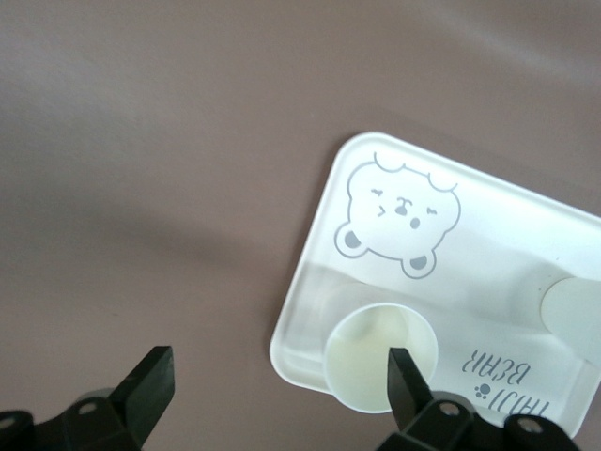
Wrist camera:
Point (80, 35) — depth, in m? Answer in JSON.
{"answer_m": 0.268}
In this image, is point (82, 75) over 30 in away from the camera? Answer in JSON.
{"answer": false}
